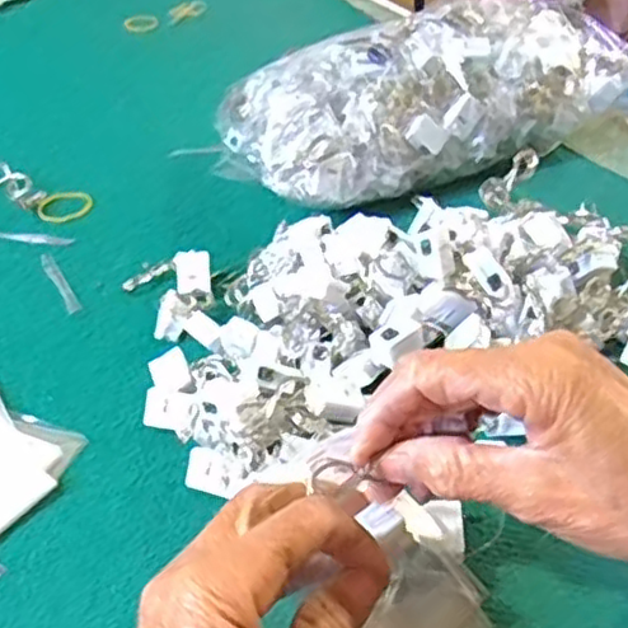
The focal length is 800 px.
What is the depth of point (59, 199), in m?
0.575
